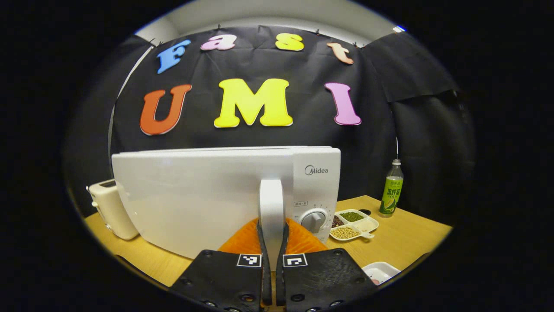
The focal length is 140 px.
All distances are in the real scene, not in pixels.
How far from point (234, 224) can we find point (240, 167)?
80 millimetres

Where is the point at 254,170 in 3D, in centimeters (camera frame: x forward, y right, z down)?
(14.0, -2.1, 1.4)

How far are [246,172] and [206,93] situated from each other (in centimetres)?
58.5

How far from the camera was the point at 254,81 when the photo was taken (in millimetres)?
553

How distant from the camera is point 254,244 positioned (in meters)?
0.09

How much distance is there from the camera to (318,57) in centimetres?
59.5

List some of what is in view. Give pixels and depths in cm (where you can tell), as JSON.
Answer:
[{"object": "green label", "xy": [391, 190], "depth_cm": 28.0}, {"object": "round white dial", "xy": [315, 218]}, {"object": "white upright door handle", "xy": [271, 203], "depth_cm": 11.5}, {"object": "white box-shaped microwave oven", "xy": [207, 194], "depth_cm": 13.5}, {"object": "cream toaster", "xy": [110, 210]}]

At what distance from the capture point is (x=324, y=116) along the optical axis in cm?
58.4

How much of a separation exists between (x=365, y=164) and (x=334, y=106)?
1.214 feet

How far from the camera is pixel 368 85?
0.61 m

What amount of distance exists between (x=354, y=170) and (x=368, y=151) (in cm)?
14.7

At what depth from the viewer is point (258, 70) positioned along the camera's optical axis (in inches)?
21.82

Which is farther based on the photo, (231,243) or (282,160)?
(282,160)

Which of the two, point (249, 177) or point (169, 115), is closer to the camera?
point (249, 177)

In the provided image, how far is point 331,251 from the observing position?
0.06 meters

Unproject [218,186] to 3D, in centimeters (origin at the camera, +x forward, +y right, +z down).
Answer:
(13.6, -6.0, 3.5)

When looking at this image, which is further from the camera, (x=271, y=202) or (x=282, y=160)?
(x=282, y=160)

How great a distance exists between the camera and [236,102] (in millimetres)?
539
